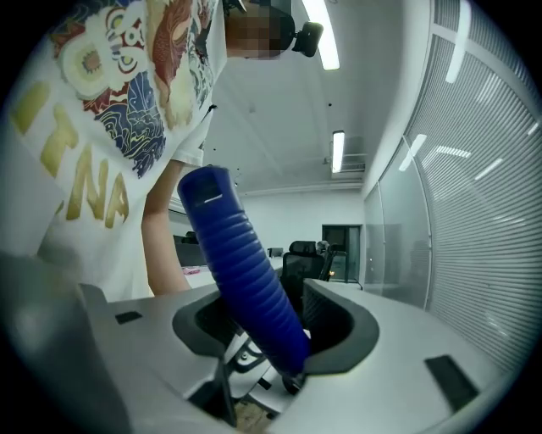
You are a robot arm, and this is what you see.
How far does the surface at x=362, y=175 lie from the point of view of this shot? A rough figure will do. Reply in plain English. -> Along the camera's viewing axis, the surface at x=362, y=175 is 3.3 meters out.
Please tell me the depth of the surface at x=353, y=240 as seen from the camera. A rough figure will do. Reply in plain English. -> The distance from the camera to the surface at x=353, y=240 is 3.6 meters.
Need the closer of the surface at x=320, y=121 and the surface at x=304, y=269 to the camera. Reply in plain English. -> Between the surface at x=320, y=121 and the surface at x=304, y=269, the lens is nearest to the surface at x=304, y=269.
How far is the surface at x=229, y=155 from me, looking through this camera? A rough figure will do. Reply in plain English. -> The distance between the lens and the surface at x=229, y=155 is 3.7 meters.
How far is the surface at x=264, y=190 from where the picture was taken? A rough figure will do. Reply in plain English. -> Looking through the camera, the surface at x=264, y=190 is about 4.8 meters away.
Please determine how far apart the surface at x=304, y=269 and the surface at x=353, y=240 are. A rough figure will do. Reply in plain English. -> The 3D distance between the surface at x=304, y=269 and the surface at x=353, y=240 comes to 3.1 meters.
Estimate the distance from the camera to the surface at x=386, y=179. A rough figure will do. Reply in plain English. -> Judging by eye, the surface at x=386, y=179 is 1.8 meters from the camera.
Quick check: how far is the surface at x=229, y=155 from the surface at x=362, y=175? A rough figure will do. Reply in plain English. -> The 3D distance between the surface at x=229, y=155 and the surface at x=362, y=175 comes to 4.2 meters.
